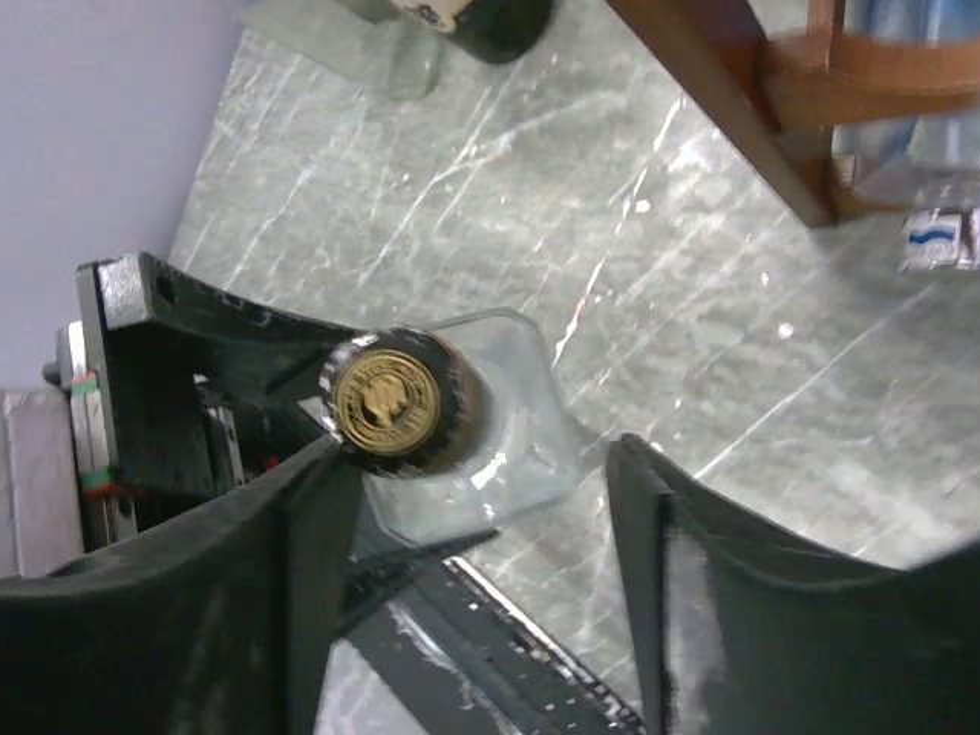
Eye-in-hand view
Question: If both were identical tools, which would look smaller to this wrist camera, the bottle at (951, 164) or the black-and-gold cap at (401, 389)?
a: the bottle b: the black-and-gold cap
Answer: a: the bottle

Question: Interpolating halfway from the bottle at (951, 164) toward the black-and-gold cap at (401, 389), is the new point to the left or right of where you started?
a: left b: right
Answer: a: left

Question: If the bottle at (951, 164) is struck on the side facing toward the black-and-gold cap at (401, 389), which way does it get knocked from the camera's view, left or right?
a: right b: left
Answer: a: right

Question: Suppose a cable pulls the black-and-gold cap at (401, 389) and the bottle at (951, 164) toward the lens at the same speed. Does the bottle at (951, 164) arrive first?
a: no b: yes
Answer: a: no

